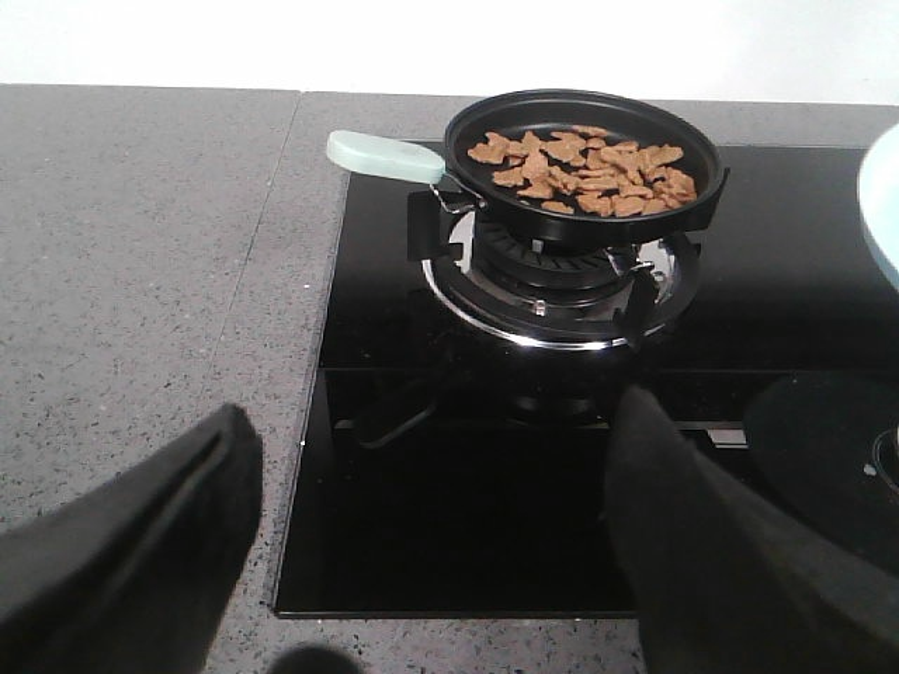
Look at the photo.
**I want to know how far the black frying pan at 541,111 is from the pale green handle at 360,153.**
19 cm

**At what distance from the camera does the pale green handle at 360,153 appear?**
33 cm

**Okay, and how long is the pale green handle at 360,153?**
6 cm

